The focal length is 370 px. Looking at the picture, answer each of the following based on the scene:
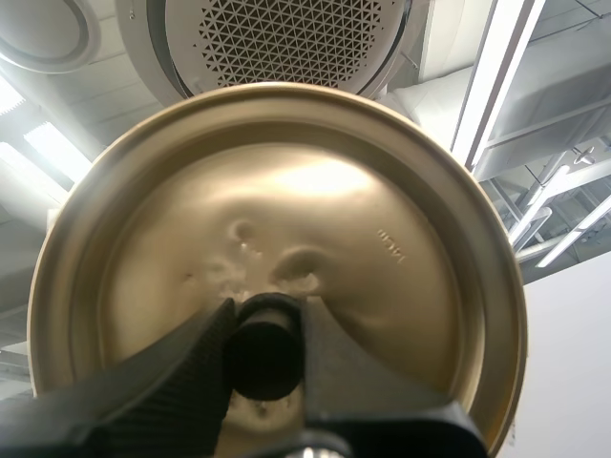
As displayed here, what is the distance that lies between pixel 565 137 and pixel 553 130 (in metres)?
0.219

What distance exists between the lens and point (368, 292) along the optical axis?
14.5 cm

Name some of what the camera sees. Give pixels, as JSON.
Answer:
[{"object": "lid", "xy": [392, 239]}]

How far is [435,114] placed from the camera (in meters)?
2.365

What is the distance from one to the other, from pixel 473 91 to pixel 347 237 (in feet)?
6.467

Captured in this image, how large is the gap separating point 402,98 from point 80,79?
6.274 ft

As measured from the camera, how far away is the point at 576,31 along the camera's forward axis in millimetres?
2177

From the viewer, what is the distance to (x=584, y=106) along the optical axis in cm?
234.3

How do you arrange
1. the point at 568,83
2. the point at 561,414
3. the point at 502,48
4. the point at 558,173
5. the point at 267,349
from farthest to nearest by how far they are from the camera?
the point at 558,173
the point at 568,83
the point at 502,48
the point at 561,414
the point at 267,349

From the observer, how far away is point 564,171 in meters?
3.374

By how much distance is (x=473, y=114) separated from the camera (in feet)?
6.461

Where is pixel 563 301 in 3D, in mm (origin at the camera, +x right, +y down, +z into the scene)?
(385, 113, 562)

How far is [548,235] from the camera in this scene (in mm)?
4525

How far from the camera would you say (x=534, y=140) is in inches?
99.95

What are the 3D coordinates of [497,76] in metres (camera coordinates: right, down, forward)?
(0.863, -0.704, 1.711)

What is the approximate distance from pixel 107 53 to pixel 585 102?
2822mm

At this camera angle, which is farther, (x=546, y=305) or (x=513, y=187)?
(x=513, y=187)

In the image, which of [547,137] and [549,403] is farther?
[547,137]
